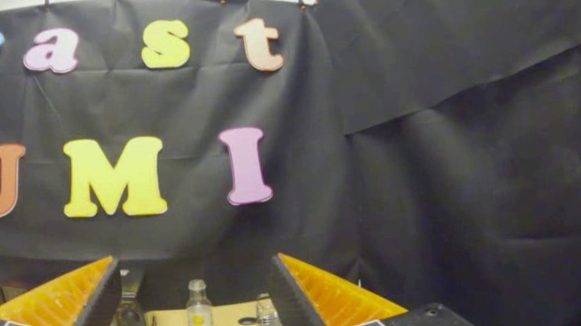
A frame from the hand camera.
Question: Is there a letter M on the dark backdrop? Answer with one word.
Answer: Yes

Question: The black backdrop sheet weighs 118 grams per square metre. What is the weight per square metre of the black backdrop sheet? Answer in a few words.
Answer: 118 grams per square metre

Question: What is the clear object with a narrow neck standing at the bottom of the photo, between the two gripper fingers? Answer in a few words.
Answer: A glass bottle

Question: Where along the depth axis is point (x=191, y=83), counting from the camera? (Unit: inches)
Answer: That's 42.6 inches.

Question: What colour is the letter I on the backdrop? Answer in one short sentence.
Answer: The letter I is pinkish purple.

